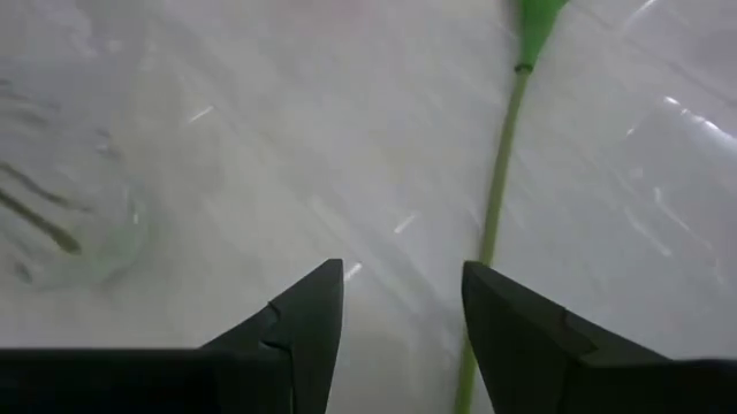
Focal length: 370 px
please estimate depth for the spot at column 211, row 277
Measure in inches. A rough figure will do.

6 in.

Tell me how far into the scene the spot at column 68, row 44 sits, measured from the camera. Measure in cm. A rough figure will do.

19 cm.

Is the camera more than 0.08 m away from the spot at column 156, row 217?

Yes.

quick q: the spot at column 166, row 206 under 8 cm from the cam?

No.

